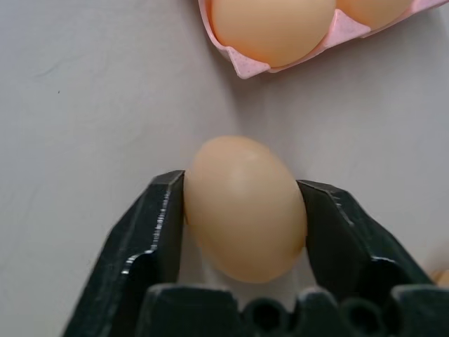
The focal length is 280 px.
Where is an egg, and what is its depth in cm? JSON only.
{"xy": [245, 208], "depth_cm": 7.9}
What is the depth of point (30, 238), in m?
0.095
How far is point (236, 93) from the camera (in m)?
0.120
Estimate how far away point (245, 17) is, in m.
0.090
